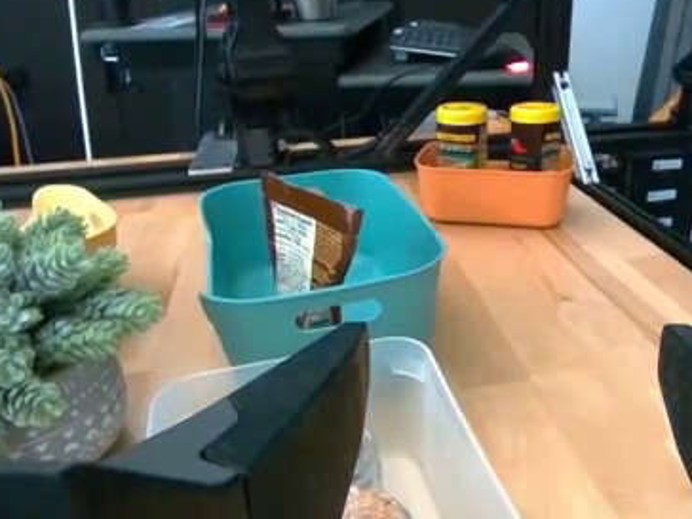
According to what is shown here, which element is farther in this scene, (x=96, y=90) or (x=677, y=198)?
(x=96, y=90)

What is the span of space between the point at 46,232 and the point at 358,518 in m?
0.202

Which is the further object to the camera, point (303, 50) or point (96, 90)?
point (96, 90)

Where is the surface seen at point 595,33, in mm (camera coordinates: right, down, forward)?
(945, -859, 2196)

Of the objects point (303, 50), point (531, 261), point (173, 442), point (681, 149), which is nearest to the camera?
point (173, 442)

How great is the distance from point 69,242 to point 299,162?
49.5 cm

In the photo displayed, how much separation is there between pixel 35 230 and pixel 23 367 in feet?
0.232

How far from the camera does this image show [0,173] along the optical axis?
0.832 m

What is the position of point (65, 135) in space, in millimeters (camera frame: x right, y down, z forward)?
(-1050, -473, 2513)

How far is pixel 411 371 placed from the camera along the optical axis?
1.008 feet

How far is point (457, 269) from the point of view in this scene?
1.711 feet

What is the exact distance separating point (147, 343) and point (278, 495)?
416mm

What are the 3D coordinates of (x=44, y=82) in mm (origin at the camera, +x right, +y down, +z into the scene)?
(-1089, -652, 2429)

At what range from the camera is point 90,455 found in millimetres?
333

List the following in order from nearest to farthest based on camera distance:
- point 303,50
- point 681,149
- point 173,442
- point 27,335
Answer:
point 173,442, point 27,335, point 681,149, point 303,50

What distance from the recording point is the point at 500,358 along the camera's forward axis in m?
0.397

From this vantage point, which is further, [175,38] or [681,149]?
[175,38]

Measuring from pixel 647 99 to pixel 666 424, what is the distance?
138.6cm

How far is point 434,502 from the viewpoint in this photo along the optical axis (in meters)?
0.299

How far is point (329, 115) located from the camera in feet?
3.578

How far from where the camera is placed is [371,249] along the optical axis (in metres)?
0.513

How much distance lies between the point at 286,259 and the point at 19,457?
163mm

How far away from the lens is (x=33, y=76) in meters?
2.421
